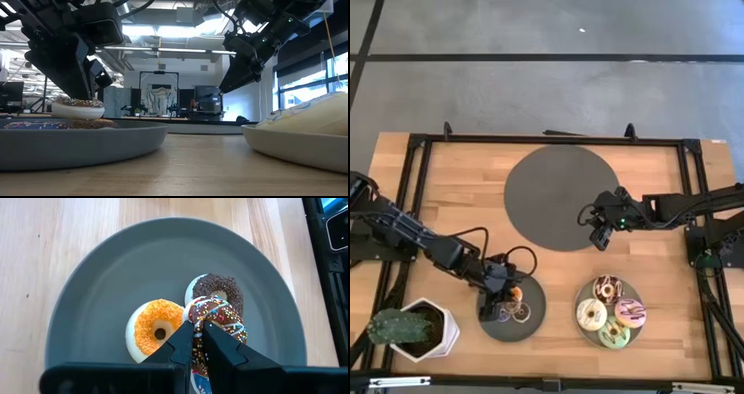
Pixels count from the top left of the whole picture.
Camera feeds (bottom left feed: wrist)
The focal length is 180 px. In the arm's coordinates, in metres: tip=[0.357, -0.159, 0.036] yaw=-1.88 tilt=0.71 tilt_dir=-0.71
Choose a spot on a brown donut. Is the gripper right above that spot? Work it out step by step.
Brown donut: at (218, 289)
Going straight down, the gripper lands at: (169, 334)
Error right in the picture ≈ 0.032 m
Error up in the picture ≈ 0.035 m
Picture right, in the arm's axes = (cos(yaw), sin(yaw)) = (cos(-1.88), sin(-1.88)) = (-0.304, -0.953)
Picture up, in the arm's axes = (-sin(yaw), cos(yaw)) = (0.953, -0.304)
Move = error right · picture right + error up · picture up = 0.032 · (-0.304, -0.953) + 0.035 · (0.953, -0.304) = (0.024, -0.041) m
Target = tip + move = (0.357, -0.159) + (0.024, -0.041) = (0.381, -0.200) m
Length of the move = √(0.024² + (-0.041)²) = 0.048 m
Lined up (within 0.02 m)? 0.048 ≥ 0.02, so no
